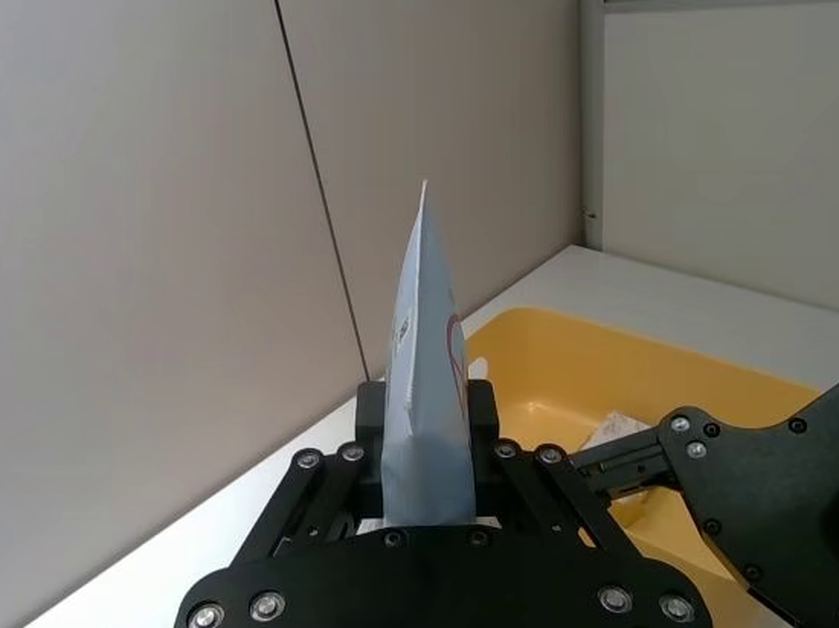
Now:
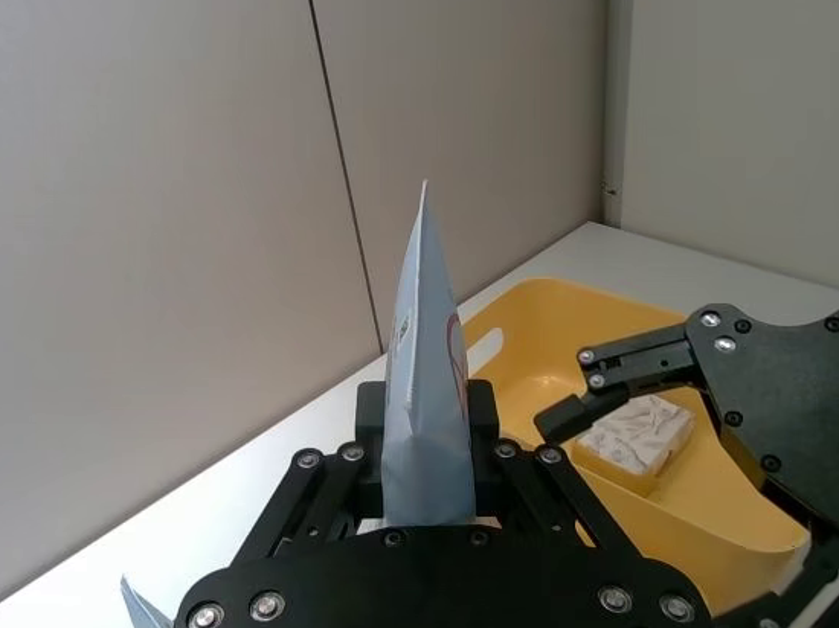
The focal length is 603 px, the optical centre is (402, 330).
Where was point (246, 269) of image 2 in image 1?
[228, 306]
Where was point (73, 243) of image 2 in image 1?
[52, 288]
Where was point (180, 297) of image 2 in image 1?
[162, 338]
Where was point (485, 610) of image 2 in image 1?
on the gripper
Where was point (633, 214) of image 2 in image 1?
[615, 237]
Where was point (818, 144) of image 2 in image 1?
[791, 167]
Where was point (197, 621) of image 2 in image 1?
on the gripper
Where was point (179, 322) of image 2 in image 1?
[161, 363]
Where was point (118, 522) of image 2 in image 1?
[102, 567]
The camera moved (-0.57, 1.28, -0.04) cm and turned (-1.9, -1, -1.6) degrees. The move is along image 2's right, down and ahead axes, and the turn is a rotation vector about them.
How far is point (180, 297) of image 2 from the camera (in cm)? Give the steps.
Match in image 1: (162, 338)
Lens distortion: small
With the camera's turn undone = (162, 338) rotated by (1.9, 1, 1.6) degrees = (174, 312)
Parallax in y = 312 − 297 = 15 px
Pixels from centre = 312 − 330 = -18 px
Depth = (focal length × move down − pixels from centre × move ahead) ÷ parallax = (603 × 1.28 − (-18) × (-0.04)) ÷ 15 = (771.84 − 0.72) ÷ 15 = 771.12 ÷ 15 = 51.4 cm
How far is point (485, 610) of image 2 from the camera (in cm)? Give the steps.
Match in image 1: it moves with the camera, so can't triangulate
Depth ≈ 10.4 cm
